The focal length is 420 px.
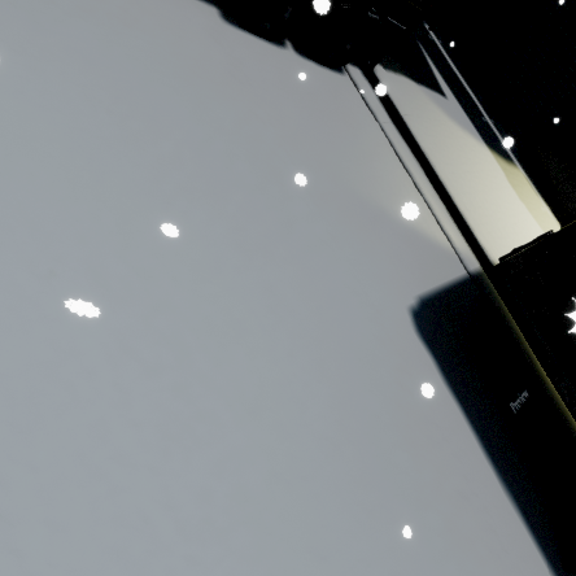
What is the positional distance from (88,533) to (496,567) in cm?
402

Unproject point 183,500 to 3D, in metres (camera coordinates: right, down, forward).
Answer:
(-0.73, 1.50, 2.97)

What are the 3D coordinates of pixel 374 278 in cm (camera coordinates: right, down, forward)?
(111, -13, 526)

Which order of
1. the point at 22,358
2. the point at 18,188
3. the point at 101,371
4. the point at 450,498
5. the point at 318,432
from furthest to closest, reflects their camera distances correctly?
the point at 450,498, the point at 318,432, the point at 18,188, the point at 101,371, the point at 22,358

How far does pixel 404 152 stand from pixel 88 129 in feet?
16.7

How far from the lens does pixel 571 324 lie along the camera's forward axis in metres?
3.99

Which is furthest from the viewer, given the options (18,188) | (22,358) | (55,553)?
(18,188)

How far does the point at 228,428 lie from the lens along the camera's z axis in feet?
11.1

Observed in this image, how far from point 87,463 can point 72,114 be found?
10.0ft

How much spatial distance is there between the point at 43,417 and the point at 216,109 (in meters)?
3.82

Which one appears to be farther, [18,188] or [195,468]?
[18,188]

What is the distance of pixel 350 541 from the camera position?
3494 mm

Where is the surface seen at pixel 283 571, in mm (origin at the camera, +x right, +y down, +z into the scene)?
(-27, 2133, 3106)

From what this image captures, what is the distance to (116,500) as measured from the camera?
2765 millimetres

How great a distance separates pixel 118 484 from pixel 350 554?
2000 millimetres

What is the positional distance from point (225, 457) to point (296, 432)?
713 mm

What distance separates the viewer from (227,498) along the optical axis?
3126mm

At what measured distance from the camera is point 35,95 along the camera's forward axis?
380cm

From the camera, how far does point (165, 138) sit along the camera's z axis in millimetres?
4406

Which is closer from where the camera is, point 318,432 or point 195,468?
point 195,468

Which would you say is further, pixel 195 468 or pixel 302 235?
pixel 302 235

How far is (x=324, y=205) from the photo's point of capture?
5379 millimetres

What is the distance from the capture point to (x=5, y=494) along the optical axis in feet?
8.17
